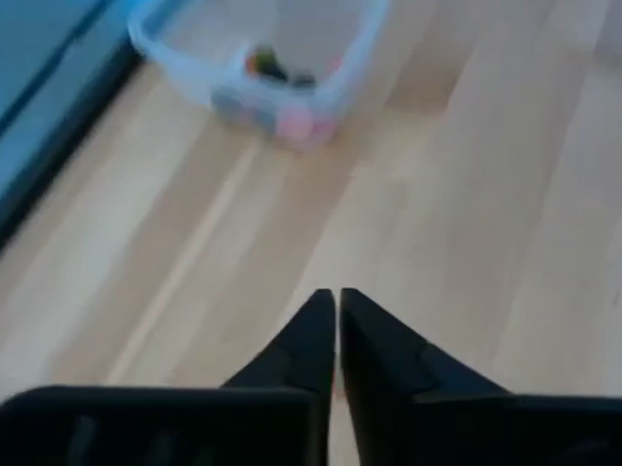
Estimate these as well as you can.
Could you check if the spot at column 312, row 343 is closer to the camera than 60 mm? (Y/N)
N
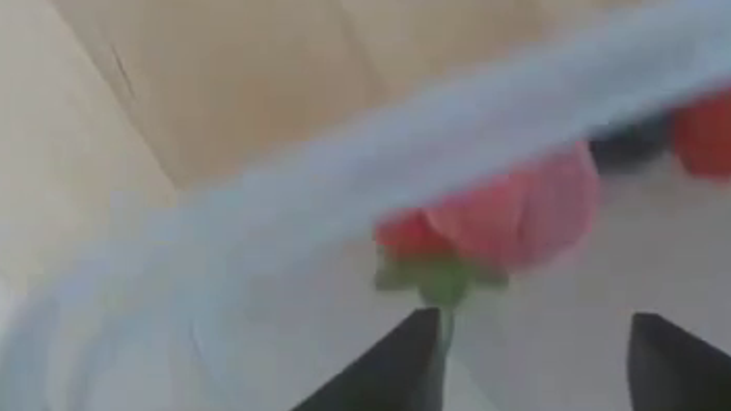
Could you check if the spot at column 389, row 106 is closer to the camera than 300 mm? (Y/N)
Y
